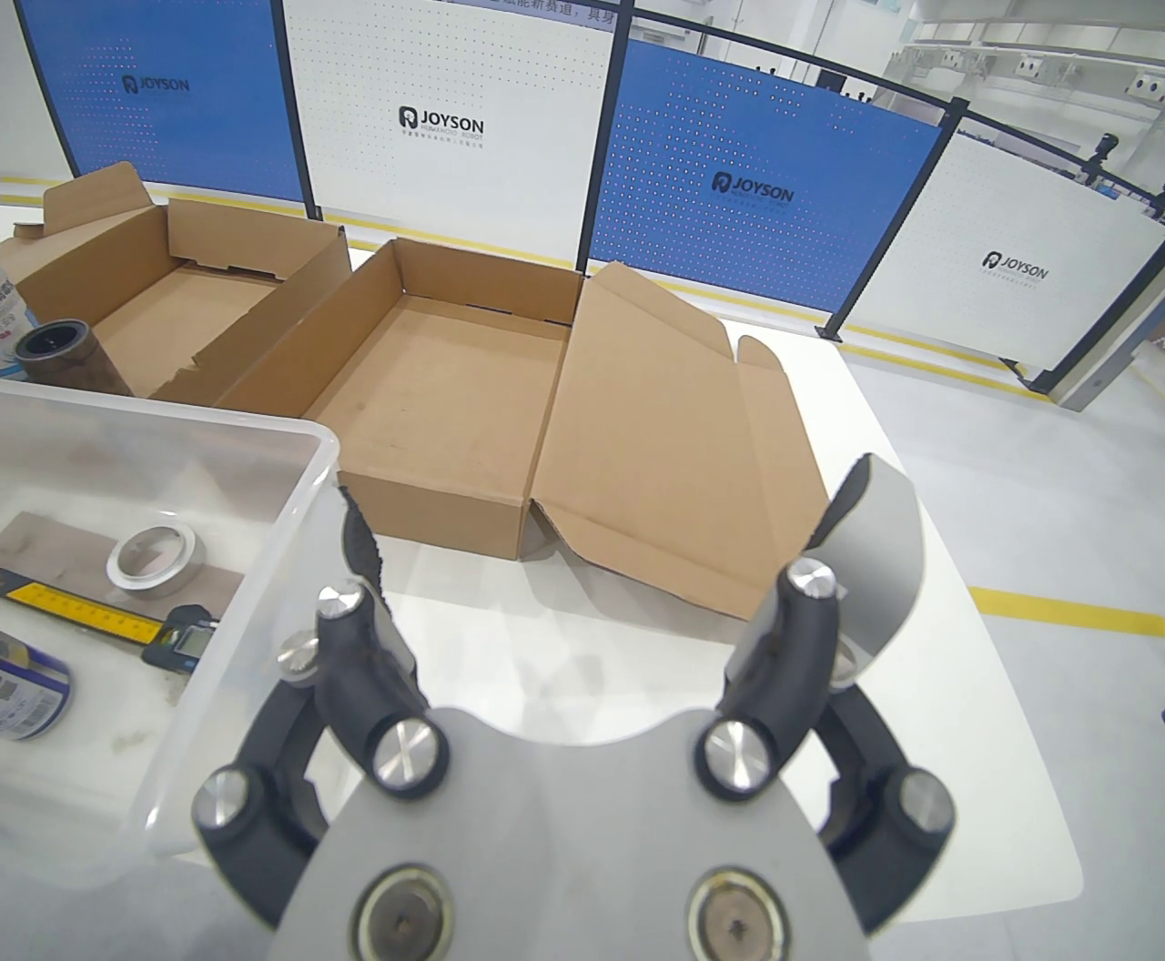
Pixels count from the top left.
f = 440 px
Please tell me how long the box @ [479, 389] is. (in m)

close to 0.482 metres

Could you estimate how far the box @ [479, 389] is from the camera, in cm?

It's 41.6 centimetres away.

